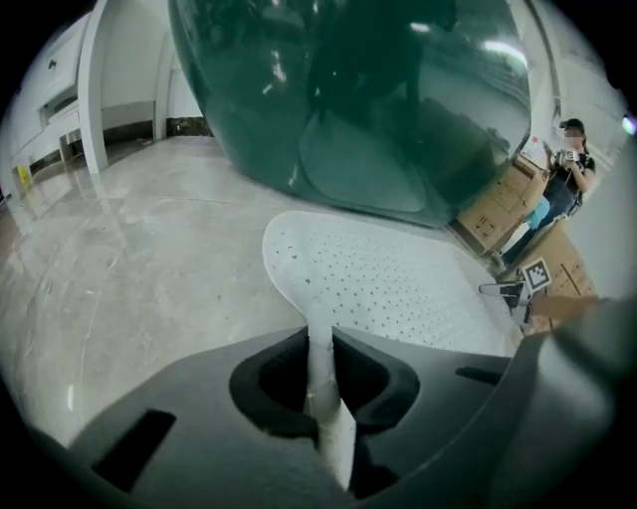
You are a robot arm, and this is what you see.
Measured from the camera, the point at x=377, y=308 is 16.6 centimeters away.
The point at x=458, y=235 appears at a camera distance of 62.5 centimeters.
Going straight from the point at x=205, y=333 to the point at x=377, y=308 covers 17.7 centimeters.
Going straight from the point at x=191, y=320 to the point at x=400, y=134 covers 35.4 centimeters.
